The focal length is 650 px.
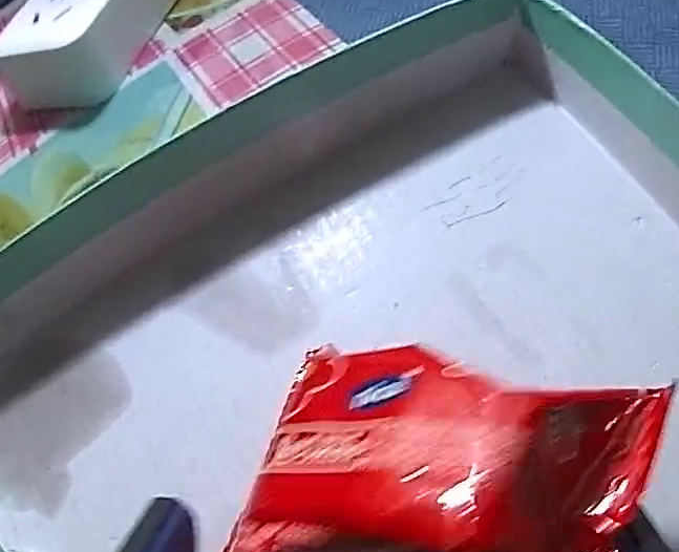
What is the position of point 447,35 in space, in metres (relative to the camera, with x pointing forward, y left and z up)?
(0.171, -0.029, 0.068)

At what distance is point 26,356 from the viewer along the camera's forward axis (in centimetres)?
17.1

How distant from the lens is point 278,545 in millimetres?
93

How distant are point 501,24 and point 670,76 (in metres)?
0.059

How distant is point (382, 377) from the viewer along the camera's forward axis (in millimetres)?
110

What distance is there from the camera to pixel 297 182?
0.591ft

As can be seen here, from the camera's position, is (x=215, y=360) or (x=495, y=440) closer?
(x=495, y=440)

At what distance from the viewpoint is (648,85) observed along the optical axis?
14.2 centimetres

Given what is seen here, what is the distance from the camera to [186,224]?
0.574 feet

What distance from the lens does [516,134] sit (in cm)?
17.5

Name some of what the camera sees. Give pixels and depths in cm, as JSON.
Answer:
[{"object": "red snack packet", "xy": [442, 517], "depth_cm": 8.1}, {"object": "lamp", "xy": [106, 14], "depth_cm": 20.6}]

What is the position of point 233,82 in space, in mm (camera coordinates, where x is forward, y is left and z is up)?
(211, 37, 66)

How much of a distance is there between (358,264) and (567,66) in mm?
82

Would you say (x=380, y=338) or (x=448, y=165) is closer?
(x=380, y=338)

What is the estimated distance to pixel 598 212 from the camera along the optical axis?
15.9 centimetres

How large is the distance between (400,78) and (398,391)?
0.334ft

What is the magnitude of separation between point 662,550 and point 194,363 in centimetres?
11.7
